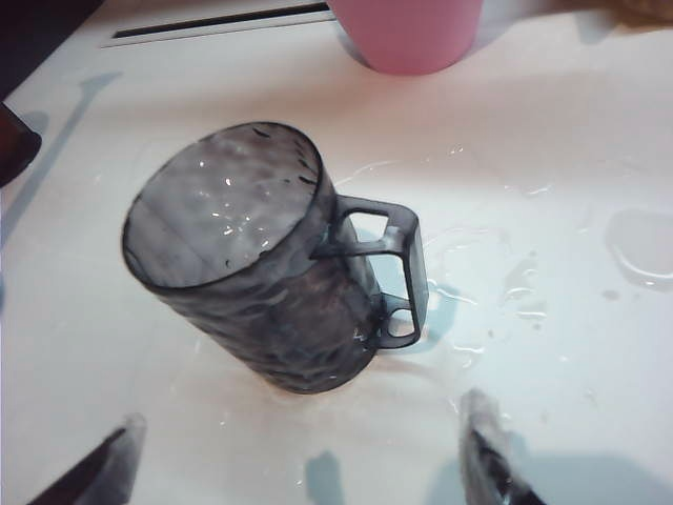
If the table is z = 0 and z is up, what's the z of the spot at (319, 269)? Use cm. 7.6
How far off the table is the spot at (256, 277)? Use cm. 9.1
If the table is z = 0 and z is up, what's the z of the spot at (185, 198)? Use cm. 8.5
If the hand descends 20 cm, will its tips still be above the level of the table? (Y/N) N
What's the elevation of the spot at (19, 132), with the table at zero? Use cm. 2.2
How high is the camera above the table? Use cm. 20.0
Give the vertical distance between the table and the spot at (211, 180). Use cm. 8.5
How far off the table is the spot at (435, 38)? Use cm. 2.9
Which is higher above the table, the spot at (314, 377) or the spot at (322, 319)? spot at (322, 319)
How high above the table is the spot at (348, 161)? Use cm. 0.0
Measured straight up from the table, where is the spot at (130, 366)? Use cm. 0.0
